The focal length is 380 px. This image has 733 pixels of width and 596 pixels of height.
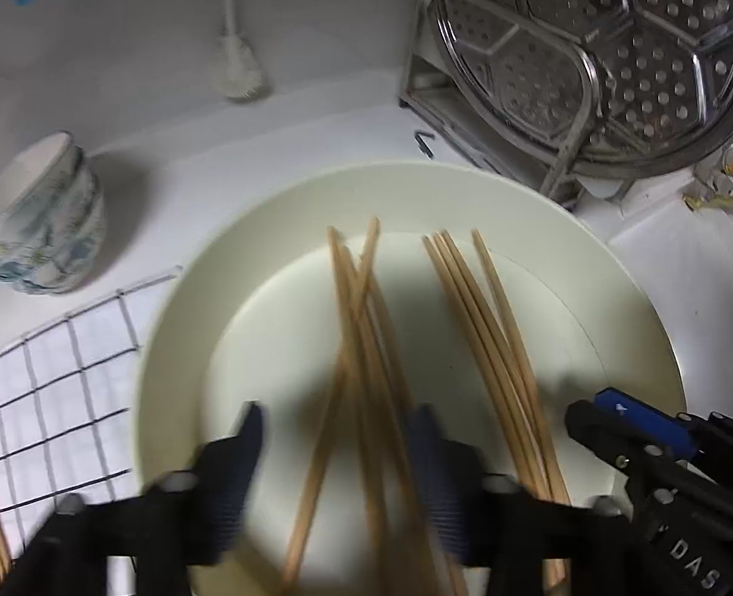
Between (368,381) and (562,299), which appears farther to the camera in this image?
(562,299)

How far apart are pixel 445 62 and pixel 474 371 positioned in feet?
0.99

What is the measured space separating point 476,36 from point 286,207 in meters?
0.26

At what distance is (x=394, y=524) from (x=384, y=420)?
0.06m

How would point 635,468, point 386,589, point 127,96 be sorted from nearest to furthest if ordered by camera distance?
point 635,468
point 386,589
point 127,96

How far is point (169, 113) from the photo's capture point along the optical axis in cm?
29.4

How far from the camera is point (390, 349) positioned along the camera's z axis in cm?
21.8

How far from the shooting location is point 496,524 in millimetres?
68

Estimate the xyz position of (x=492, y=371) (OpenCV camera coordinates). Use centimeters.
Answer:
(7.7, 4.3, 21.7)

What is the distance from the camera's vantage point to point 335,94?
0.37 meters

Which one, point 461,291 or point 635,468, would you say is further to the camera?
point 461,291

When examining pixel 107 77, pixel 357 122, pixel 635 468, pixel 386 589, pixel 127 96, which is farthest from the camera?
pixel 357 122

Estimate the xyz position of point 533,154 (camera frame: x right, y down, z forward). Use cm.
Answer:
(14.6, -12.5, 28.6)

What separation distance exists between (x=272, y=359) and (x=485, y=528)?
0.16m

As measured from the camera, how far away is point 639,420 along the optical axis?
0.426 feet

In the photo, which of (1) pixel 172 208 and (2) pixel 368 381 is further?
(1) pixel 172 208

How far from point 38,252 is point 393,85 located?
0.40 metres

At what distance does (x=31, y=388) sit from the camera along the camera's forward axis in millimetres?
188

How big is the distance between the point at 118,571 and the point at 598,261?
36.6 centimetres

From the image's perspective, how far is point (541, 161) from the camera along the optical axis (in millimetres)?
283

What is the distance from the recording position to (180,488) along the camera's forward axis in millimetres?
71

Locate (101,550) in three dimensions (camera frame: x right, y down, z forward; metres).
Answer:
(-0.060, 0.058, 0.055)

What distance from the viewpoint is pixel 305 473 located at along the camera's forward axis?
17.8 centimetres
